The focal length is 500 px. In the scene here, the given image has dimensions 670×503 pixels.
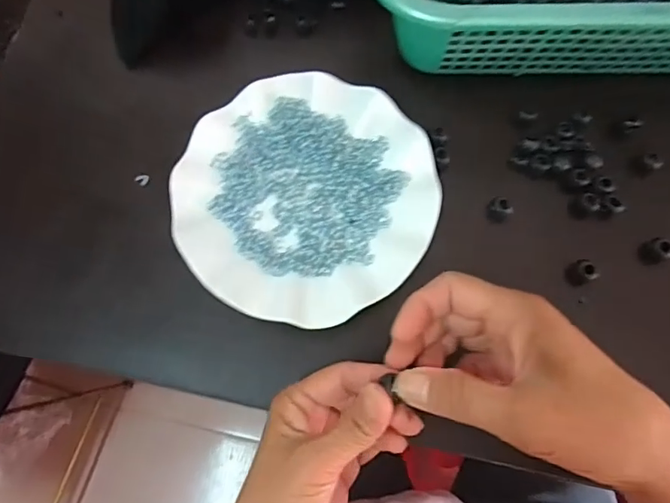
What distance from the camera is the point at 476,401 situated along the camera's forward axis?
0.232m

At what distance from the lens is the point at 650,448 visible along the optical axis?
21.6 cm

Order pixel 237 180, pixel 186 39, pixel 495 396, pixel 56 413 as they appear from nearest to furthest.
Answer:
pixel 495 396 → pixel 237 180 → pixel 186 39 → pixel 56 413

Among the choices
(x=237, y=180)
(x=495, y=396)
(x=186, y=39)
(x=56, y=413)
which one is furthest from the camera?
(x=56, y=413)

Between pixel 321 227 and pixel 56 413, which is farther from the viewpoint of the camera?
pixel 56 413

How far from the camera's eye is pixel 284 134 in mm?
374

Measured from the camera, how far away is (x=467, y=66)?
0.380 m

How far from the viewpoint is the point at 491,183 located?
379 mm

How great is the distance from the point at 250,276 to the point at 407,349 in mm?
126

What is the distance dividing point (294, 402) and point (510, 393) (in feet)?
0.385

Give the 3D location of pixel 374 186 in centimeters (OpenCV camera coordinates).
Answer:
(2.8, -4.8, 35.9)

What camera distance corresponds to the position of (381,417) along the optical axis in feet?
0.839

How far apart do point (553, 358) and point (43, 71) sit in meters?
0.429

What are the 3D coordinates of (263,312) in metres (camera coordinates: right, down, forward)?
(-0.047, 0.039, 0.328)

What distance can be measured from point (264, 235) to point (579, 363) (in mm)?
215

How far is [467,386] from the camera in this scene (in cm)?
23.8

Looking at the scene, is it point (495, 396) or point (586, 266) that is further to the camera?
point (586, 266)

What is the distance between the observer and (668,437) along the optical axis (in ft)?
0.728

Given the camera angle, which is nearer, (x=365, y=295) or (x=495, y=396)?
(x=495, y=396)

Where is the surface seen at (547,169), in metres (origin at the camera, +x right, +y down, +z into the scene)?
(0.156, -0.061, 0.368)

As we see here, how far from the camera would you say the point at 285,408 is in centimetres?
28.4

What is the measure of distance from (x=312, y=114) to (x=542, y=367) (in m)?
0.240

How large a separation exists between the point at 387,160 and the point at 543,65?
139 mm
